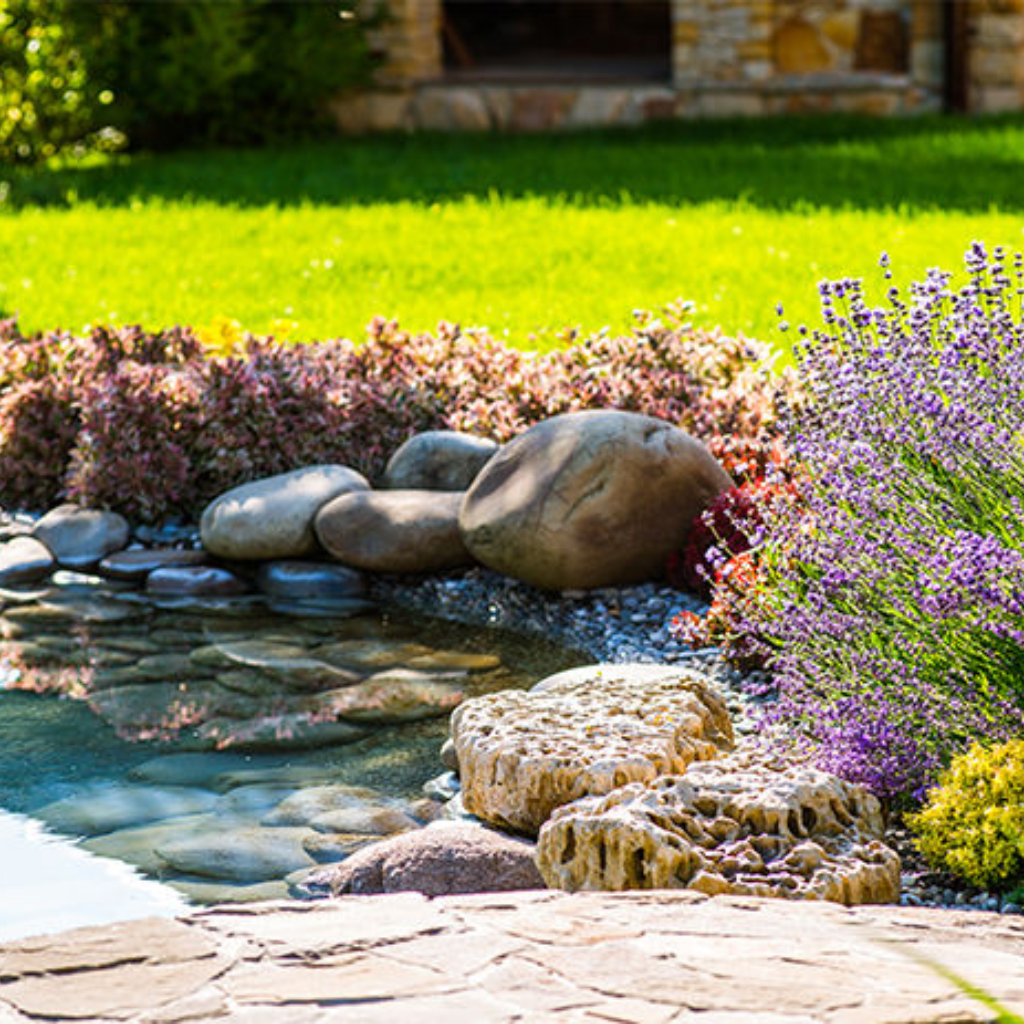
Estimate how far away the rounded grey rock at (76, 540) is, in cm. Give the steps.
Edge pixels: (34, 527), (128, 543)
True span ≈ 36.5 cm
Apparent span = √((128 − 34)² + (543 − 527)²) = 95 px
Focal length ≈ 1880 px
Depth = focal length × true span / apparent span = 1880 × 36.5 / 95 = 722.3 cm
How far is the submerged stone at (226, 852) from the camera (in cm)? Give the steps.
Edge pixels: (157, 856), (310, 856)
True span ≈ 36.7 cm
Apparent span = 310 − 157 = 153 px
Depth = focal length × true span / apparent span = 1880 × 36.7 / 153 = 451.0 cm
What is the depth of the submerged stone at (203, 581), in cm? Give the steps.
Edge pixels: (144, 585), (247, 585)
True span ≈ 37.5 cm
Apparent span = 247 − 144 = 103 px
Depth = focal length × true span / apparent span = 1880 × 37.5 / 103 = 684.5 cm
